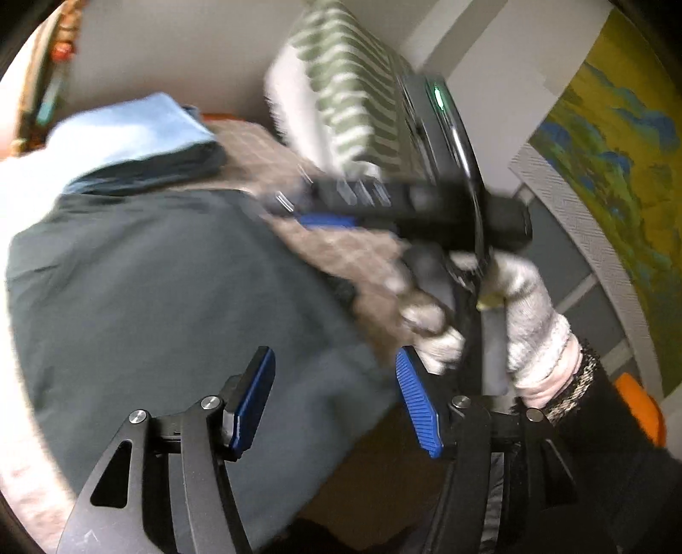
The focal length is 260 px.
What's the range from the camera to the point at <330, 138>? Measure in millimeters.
~505 mm
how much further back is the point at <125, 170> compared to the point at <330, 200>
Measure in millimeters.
~57 mm
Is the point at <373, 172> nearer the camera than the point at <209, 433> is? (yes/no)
No
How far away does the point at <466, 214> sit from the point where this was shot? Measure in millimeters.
~123 mm
